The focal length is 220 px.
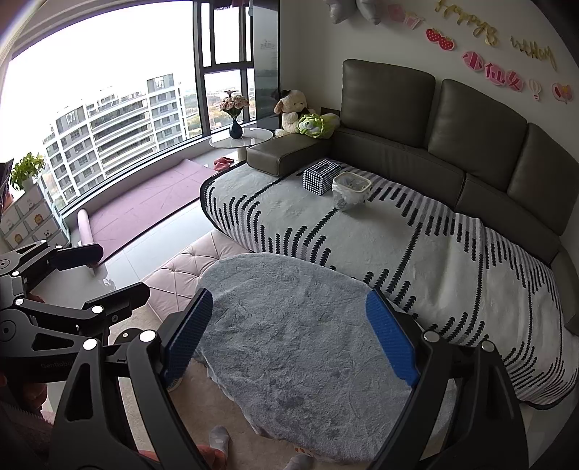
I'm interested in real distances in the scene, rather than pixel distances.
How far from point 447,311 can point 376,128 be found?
3.840 ft

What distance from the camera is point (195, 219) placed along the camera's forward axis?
1.659 metres

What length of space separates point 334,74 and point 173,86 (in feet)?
6.840

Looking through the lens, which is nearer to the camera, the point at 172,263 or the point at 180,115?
the point at 172,263

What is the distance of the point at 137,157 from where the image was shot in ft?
7.204

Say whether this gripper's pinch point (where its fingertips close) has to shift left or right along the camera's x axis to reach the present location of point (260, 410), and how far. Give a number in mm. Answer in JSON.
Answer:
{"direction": "left", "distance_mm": 73}

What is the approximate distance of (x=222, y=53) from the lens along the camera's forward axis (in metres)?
2.256

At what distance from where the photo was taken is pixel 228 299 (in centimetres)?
68.8

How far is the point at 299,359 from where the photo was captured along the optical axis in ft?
1.792

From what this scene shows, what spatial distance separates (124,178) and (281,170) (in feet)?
6.502

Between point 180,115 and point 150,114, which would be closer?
point 150,114

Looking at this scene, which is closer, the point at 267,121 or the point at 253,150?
the point at 253,150

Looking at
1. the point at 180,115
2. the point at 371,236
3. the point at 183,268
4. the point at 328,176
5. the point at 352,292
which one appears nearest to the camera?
the point at 352,292

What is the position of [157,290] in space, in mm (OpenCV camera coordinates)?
(-714, 315, 1027)

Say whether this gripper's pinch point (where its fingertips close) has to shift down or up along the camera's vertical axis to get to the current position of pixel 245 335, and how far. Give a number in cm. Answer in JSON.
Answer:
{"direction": "down", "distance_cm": 26.6}

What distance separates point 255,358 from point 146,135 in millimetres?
2798

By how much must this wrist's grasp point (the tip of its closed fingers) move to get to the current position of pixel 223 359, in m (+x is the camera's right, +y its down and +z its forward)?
(-0.187, 0.320, 0.407)

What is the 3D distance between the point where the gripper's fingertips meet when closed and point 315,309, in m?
0.583

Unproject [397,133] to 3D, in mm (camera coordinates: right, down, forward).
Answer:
(694, -630, 1202)

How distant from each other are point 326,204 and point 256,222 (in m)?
0.340

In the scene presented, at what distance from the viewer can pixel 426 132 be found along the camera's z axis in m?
1.128

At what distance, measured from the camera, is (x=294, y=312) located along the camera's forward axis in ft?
2.163

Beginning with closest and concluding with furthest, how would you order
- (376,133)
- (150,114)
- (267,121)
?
(376,133) → (267,121) → (150,114)

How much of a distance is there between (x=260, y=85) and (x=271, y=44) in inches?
14.90

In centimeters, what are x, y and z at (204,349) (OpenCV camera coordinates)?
(-24.9, 34.3, 55.6)

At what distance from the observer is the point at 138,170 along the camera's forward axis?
206.6cm

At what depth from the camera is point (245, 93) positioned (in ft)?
9.635
